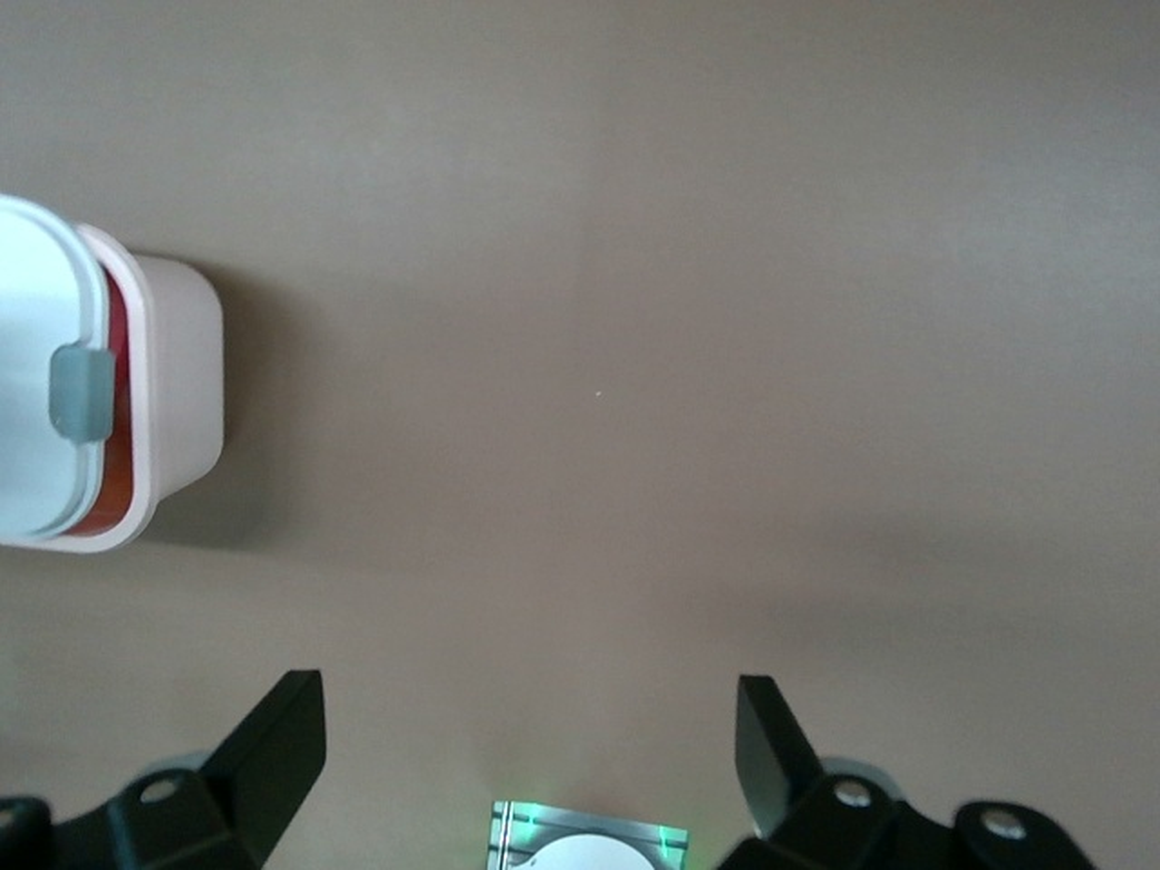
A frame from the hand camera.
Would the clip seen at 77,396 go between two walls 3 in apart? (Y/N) Y
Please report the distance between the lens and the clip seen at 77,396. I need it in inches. 18.2 in
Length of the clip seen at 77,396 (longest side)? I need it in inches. 2.6 in
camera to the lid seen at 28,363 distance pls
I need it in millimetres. 468 mm
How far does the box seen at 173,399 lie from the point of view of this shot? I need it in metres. 0.526 m
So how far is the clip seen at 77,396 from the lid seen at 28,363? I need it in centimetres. 4.3 cm
